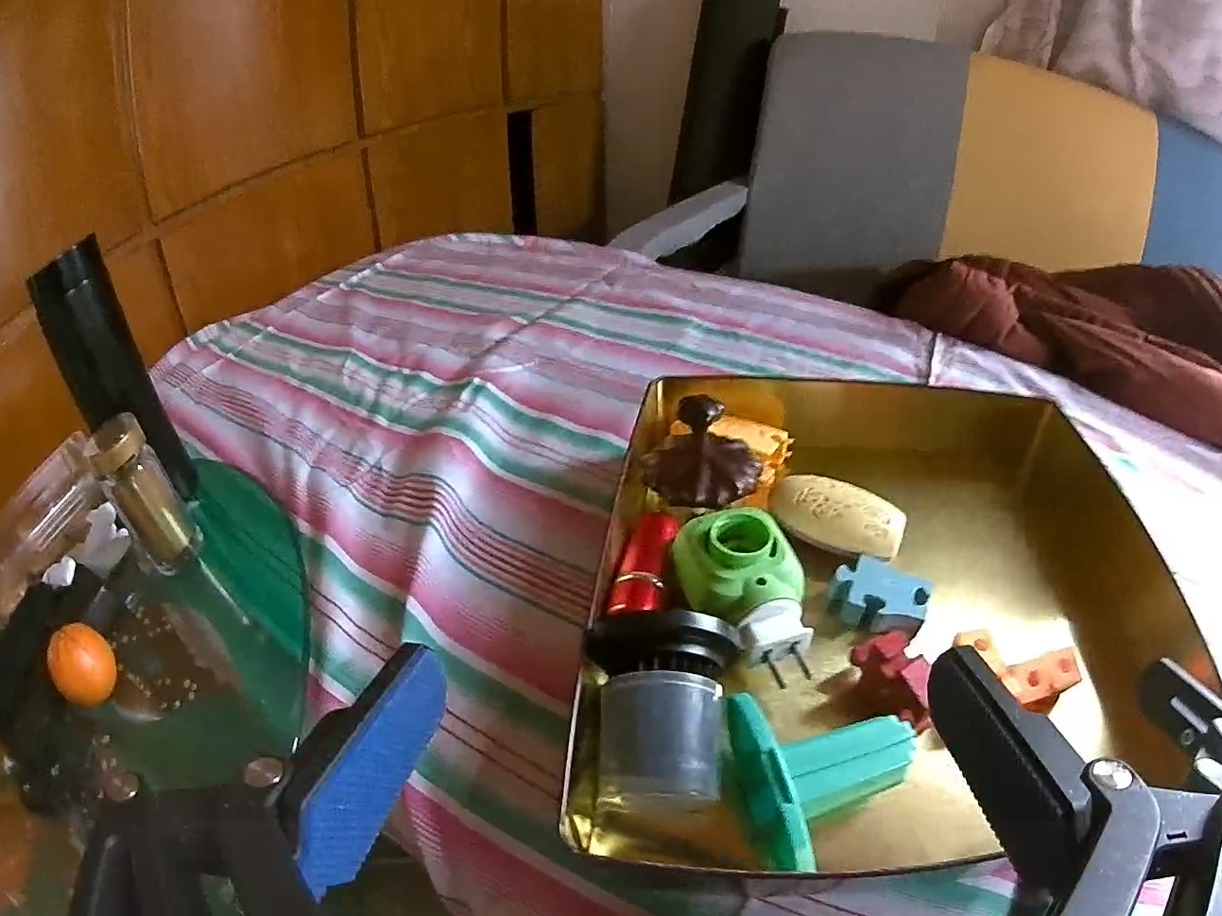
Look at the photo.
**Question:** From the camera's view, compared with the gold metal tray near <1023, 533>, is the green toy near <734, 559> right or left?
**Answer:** Left

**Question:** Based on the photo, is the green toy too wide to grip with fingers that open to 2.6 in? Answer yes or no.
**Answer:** No

